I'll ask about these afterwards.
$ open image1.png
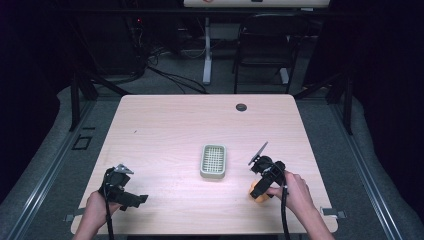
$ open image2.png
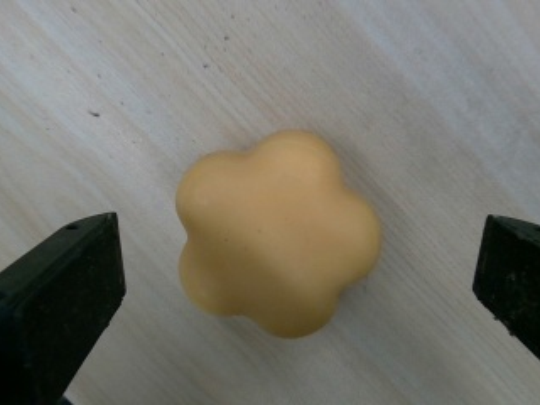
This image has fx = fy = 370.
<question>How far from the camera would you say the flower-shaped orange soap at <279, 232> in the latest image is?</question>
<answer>4.0 inches</answer>
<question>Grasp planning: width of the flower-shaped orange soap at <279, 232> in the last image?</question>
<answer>2.2 inches</answer>
